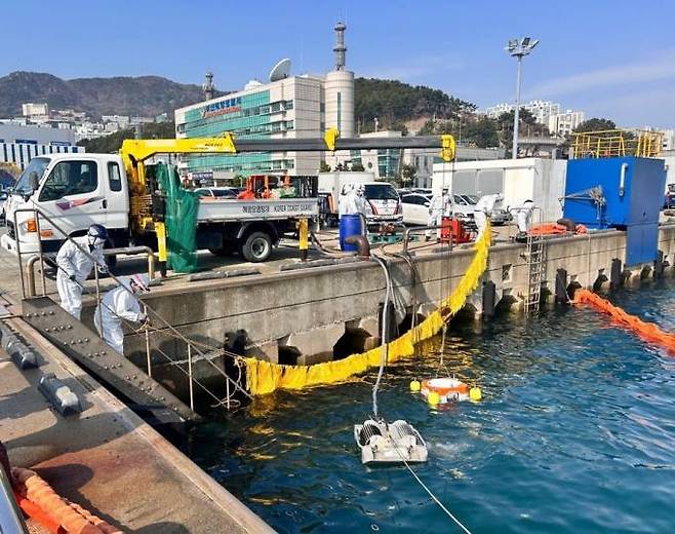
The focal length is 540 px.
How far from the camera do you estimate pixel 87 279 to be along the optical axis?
997 cm

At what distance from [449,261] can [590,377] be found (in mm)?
4612

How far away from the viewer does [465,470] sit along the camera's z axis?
282 inches

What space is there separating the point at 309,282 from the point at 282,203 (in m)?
2.57

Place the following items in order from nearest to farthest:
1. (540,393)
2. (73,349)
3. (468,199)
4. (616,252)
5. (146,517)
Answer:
(146,517) → (73,349) → (540,393) → (616,252) → (468,199)

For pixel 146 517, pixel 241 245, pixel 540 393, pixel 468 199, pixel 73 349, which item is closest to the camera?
pixel 146 517

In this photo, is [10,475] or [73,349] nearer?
[10,475]

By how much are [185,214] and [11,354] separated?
17.9ft

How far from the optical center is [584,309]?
1689cm

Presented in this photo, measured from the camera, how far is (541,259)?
16.8 metres

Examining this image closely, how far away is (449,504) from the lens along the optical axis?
643 centimetres

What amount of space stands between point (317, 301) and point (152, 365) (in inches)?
142

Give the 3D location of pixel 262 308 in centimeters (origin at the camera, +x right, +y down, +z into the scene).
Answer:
(-145, 80, 1040)

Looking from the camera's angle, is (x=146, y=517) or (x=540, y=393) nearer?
(x=146, y=517)

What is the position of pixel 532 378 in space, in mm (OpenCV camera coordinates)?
(3904, 2223, 10797)

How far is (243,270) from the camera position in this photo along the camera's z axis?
37.1 ft

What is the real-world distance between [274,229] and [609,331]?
9207 millimetres

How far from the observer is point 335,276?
37.9ft

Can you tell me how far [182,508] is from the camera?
3.65 metres

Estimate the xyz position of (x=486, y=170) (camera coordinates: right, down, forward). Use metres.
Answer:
(7.50, -4.82, 27.16)

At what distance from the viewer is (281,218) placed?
12.8 metres

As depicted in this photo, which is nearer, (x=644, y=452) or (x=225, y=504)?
(x=225, y=504)

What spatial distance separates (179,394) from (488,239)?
9585 mm
